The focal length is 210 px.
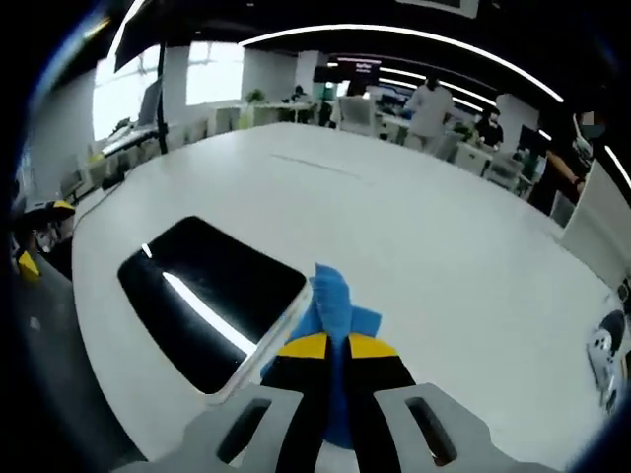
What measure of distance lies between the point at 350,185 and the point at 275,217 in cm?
19.2

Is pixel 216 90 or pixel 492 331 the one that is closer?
pixel 492 331

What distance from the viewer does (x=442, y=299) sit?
0.705 feet

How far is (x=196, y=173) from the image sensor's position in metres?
0.42

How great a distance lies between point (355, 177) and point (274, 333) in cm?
39.4

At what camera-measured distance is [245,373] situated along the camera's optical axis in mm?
132

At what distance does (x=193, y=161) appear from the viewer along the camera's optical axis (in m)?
0.50

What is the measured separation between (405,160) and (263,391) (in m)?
0.79

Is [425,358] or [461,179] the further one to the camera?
[461,179]

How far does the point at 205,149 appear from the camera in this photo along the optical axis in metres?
0.60

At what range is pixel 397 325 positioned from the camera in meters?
0.19

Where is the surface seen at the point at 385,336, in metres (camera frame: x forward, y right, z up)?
(0.176, 0.055, -0.089)

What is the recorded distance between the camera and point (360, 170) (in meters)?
0.51

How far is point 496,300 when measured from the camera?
21.5cm

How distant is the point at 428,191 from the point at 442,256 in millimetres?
257

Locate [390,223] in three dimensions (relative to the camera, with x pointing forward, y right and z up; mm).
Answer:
(329, 104, 30)

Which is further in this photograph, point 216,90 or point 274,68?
point 274,68

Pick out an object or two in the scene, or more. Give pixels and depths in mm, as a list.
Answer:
- blue cleaning cloth [332,305]: 121 mm
